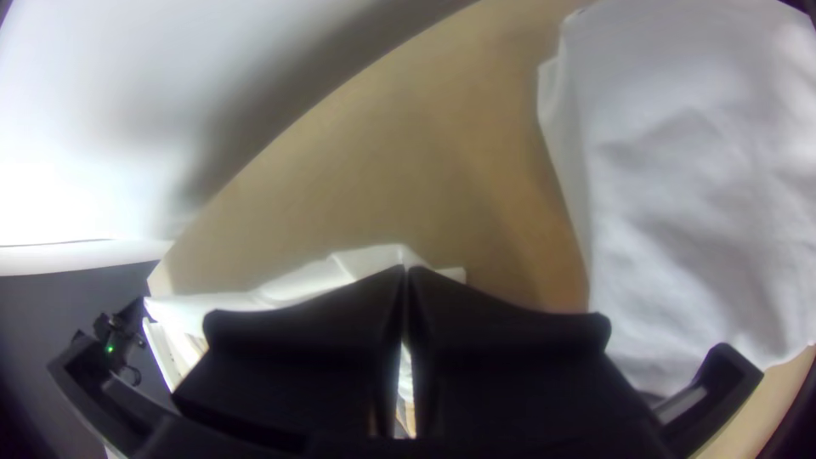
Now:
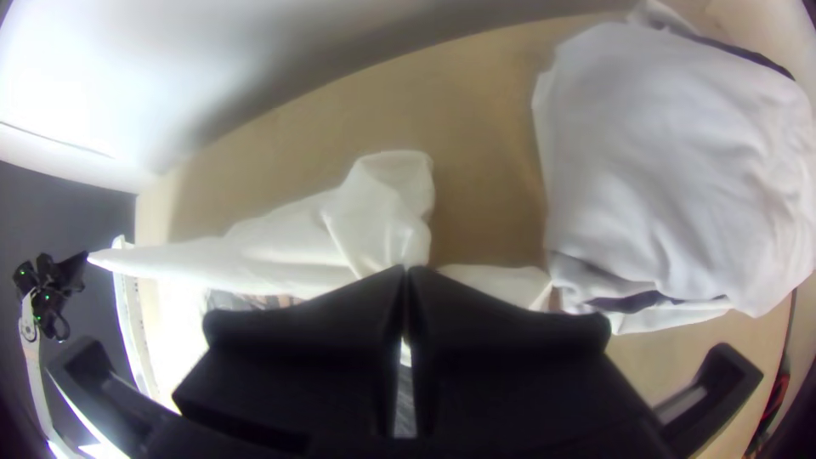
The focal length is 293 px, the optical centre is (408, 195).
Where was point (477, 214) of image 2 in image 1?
[488, 287]
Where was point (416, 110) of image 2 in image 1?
[377, 159]
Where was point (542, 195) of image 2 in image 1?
[570, 246]
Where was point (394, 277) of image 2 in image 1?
on the gripper
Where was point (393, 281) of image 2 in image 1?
on the gripper
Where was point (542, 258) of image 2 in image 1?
hidden
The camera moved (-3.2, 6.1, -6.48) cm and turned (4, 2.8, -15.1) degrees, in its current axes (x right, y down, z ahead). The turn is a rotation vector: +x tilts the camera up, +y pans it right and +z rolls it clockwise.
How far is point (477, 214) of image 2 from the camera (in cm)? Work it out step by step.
Match in image 1: (488, 287)
Lens distortion: small
Without the rotation = (488, 287) rotated by (-4, -2.8, 15.1) degrees = (445, 325)
Disparity in y = 325 - 214 = 111 px
Pixels from centre = 325 - 195 = 130 px
Depth = (focal length · move down - pixels from centre · move ahead) / disparity = (293 · 6.1 - 130 · (-6.48)) / 111 = (1787.3 - (-842.4)) / 111 = 2629.7 / 111 = 23.7 cm
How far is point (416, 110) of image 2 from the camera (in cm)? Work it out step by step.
Match in image 1: (377, 159)
Lens distortion: small
Without the rotation = (377, 159) rotated by (-4, -2.8, 15.1) degrees = (371, 171)
Disparity in y = 171 - 110 = 61 px
Pixels from centre = 171 - 195 = -24 px
Depth = (focal length · move down - pixels from centre · move ahead) / disparity = (293 · 6.1 - (-24) · (-6.48)) / 61 = (1787.3 - 155.52) / 61 = 1631.78 / 61 = 26.8 cm
